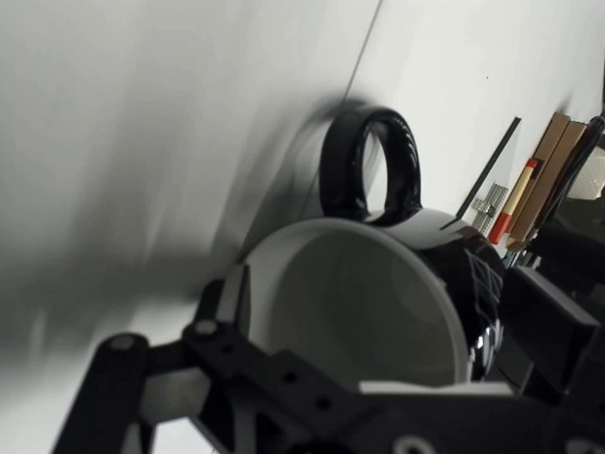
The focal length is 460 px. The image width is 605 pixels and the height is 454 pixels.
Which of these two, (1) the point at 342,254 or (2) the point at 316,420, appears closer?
(2) the point at 316,420

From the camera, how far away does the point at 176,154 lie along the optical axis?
0.403 ft

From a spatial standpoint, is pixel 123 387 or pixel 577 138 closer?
pixel 123 387

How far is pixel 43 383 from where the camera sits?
119mm

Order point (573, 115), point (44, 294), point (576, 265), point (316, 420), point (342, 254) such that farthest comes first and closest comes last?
1. point (576, 265)
2. point (573, 115)
3. point (342, 254)
4. point (44, 294)
5. point (316, 420)

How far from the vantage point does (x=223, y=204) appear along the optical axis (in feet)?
0.48

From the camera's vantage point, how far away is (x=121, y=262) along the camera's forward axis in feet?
0.41

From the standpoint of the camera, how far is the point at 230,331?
0.374 ft

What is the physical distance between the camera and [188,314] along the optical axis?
0.520ft

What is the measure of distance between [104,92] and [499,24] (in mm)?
271

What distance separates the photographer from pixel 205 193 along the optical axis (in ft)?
0.45

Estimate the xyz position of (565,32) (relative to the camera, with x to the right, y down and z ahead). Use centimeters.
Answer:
(26.2, -19.4, 47.2)

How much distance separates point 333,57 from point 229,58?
0.168 feet

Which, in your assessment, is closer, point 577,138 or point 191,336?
point 191,336

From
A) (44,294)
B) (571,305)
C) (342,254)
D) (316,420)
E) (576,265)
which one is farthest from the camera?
(576,265)

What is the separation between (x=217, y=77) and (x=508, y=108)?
14.24 inches

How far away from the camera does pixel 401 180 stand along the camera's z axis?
20.9 centimetres

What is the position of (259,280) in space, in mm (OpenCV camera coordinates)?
(-16, 20, 171)

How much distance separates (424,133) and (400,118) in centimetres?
9.5

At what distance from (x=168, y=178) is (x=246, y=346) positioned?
50 mm

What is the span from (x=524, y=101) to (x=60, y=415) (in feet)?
1.53

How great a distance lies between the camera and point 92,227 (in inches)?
4.37

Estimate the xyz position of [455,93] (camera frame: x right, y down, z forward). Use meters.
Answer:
(0.092, -0.081, 0.282)
